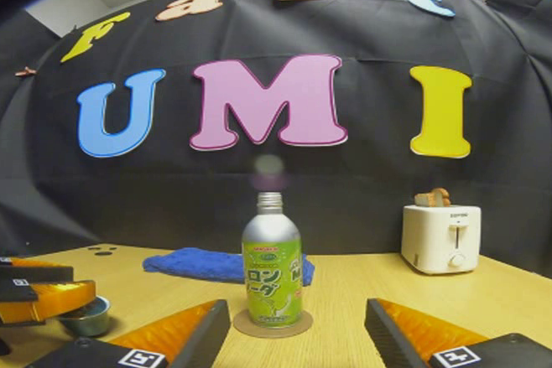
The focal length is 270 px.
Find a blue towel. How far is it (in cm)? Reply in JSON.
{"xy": [199, 264], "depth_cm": 52.2}
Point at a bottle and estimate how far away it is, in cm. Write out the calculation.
Pixel: (270, 235)
Edges: (244, 262), (302, 257)
Span in pixels = √((302 - 244)² + (262 - 257)²) = 58 px
Actual span ≈ 6.3 cm
Distance = focal length · actual span / span in pixels = 270 · 6.3 / 58 = 29.3 cm
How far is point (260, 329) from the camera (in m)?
0.286
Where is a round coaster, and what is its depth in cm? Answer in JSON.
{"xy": [244, 324], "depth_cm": 29.3}
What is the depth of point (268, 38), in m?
0.537
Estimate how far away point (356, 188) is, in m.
0.599
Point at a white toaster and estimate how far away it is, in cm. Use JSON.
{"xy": [441, 228], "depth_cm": 41.9}
